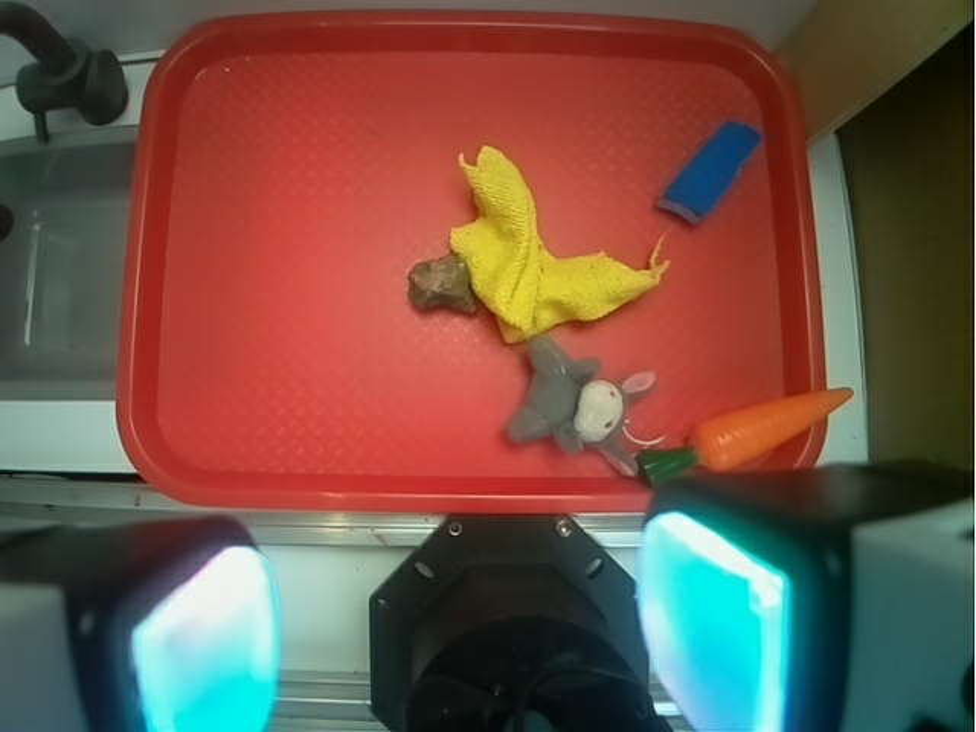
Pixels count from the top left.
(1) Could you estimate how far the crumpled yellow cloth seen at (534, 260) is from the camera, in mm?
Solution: About 274 millimetres.
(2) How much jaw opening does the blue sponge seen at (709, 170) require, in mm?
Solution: I'd say 29 millimetres.
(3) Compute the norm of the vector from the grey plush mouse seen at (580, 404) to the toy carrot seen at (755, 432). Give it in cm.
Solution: Around 10.3 centimetres, point to point.
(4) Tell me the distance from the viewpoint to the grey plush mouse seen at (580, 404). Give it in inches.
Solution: 10.4 inches, roughly.
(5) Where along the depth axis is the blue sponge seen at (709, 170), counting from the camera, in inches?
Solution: The camera is 11.5 inches from the blue sponge seen at (709, 170).
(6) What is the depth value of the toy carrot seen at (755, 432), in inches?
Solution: About 10.8 inches from the camera.
